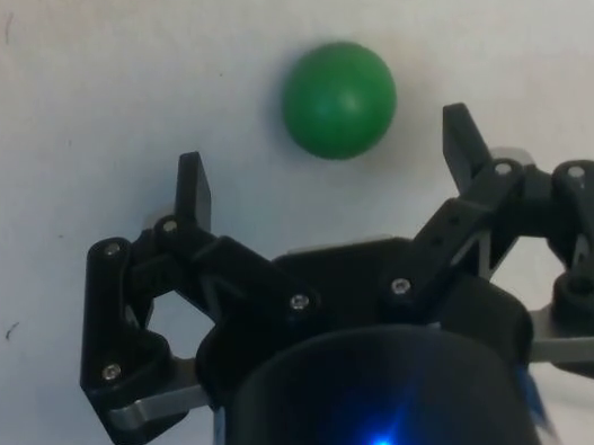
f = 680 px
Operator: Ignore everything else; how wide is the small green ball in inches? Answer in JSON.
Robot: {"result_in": 1.6}
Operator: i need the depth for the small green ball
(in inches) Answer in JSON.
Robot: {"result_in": 9.7}
